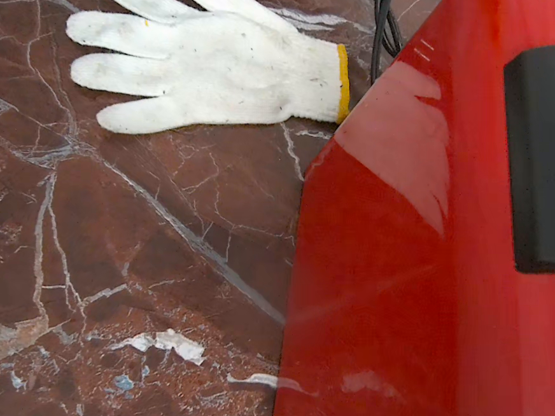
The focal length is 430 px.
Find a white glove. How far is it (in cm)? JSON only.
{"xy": [206, 62], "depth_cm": 32.5}
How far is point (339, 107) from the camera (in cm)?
34.6
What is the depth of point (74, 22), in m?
0.308
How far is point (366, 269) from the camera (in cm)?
20.1
